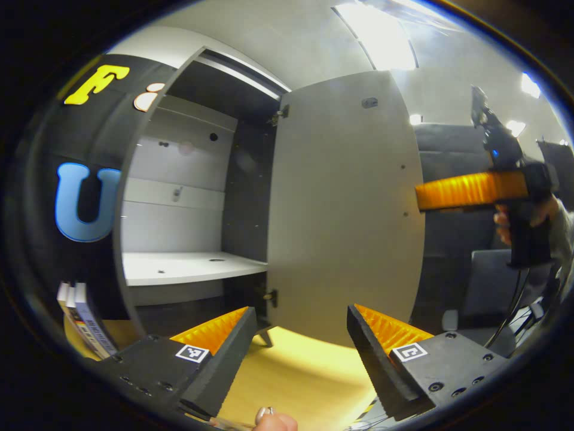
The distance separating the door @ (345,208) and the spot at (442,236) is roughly 1.135 m.
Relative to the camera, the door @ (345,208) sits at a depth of 0.360 m.
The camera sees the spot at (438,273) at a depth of 0.940 m.
